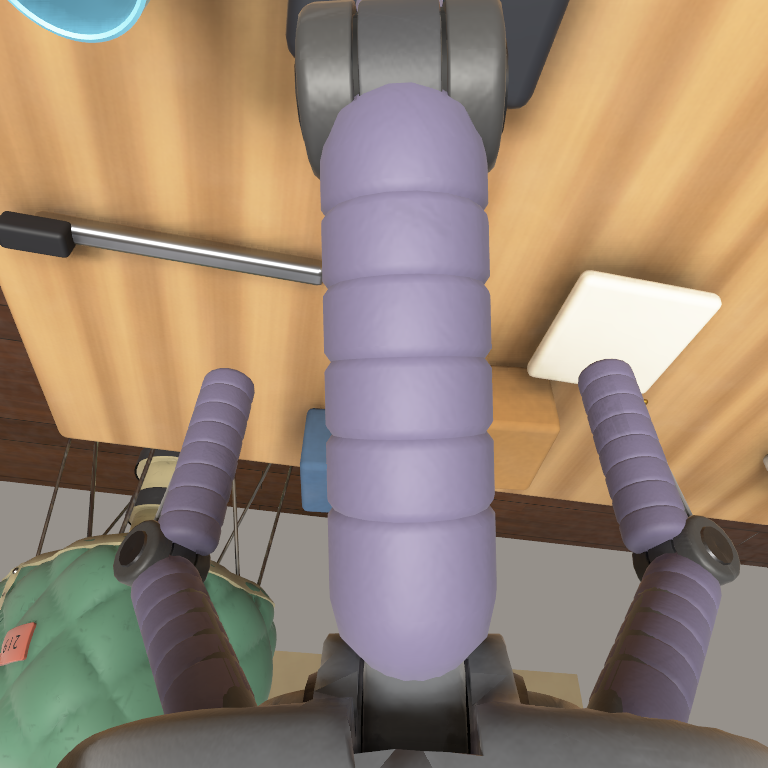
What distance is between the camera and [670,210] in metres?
0.30

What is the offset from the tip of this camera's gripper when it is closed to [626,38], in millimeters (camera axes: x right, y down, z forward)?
(96, -125, 108)

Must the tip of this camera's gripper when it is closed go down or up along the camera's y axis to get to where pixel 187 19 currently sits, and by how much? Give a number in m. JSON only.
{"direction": "up", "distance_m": 0.131}

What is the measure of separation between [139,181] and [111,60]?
5.8 centimetres

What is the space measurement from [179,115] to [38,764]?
666 mm

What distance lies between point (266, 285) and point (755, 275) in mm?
290

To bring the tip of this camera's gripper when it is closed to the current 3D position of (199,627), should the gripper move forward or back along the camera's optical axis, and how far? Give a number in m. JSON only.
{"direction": "back", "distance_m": 0.028}

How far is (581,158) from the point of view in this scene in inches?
11.00

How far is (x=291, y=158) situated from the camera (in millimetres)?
282

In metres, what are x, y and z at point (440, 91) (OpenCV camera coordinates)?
(0.004, -0.022, 0.042)

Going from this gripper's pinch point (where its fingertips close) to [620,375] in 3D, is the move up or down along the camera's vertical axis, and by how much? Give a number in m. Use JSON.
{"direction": "down", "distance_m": 0.019}

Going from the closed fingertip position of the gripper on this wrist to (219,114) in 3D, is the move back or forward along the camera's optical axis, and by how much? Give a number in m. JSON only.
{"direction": "forward", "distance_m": 0.136}

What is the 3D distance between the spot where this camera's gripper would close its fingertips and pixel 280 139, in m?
0.18

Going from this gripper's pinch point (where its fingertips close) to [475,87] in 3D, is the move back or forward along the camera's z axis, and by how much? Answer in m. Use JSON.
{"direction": "back", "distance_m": 0.089}

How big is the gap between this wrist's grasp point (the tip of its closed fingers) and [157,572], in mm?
81

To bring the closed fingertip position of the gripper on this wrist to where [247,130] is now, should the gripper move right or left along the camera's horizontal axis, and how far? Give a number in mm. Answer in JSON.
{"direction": "left", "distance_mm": 72}

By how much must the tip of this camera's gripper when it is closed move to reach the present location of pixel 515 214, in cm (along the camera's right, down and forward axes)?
(6.4, -7.0, 17.3)

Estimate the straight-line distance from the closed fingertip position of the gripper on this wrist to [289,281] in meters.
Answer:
0.22

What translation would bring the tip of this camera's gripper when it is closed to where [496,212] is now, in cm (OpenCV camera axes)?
(5.4, -7.1, 17.2)

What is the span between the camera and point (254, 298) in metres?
0.35
